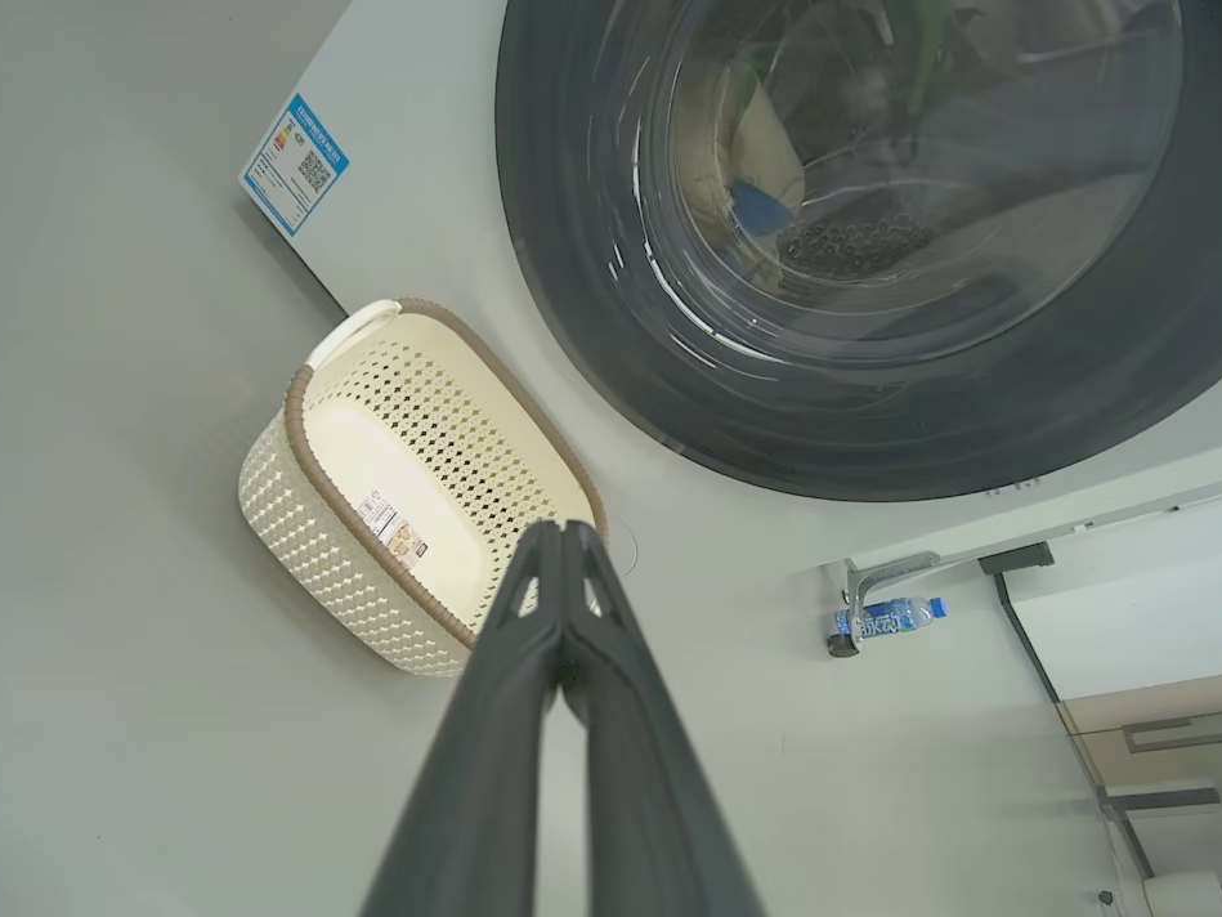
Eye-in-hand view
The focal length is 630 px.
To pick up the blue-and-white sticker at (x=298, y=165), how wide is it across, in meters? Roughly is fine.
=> Approximately 0.07 meters.
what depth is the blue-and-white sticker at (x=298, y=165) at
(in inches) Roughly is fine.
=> That's 21 inches.
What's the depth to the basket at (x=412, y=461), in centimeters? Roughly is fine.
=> Close to 62 centimeters.
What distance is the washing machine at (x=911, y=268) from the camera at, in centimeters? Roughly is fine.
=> The camera is 46 centimeters from the washing machine at (x=911, y=268).
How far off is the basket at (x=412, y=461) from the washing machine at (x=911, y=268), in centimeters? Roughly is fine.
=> I get 46 centimeters.
